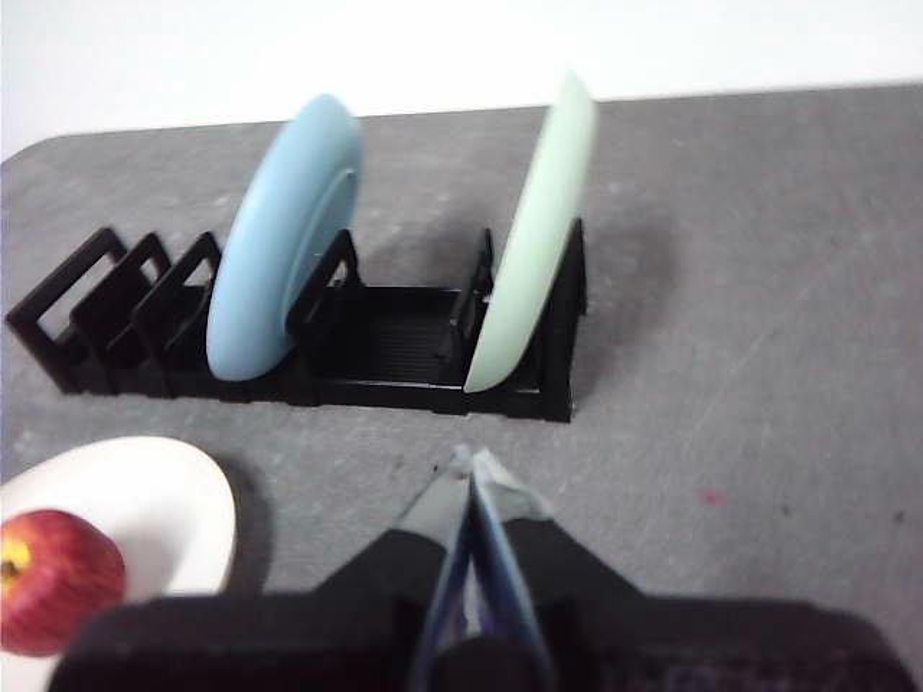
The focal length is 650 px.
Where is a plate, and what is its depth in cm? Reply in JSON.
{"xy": [299, 201], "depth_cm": 35.6}
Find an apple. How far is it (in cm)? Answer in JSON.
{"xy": [62, 568], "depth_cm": 32.4}
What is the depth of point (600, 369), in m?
0.441
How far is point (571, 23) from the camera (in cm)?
69.5
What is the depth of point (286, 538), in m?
0.384
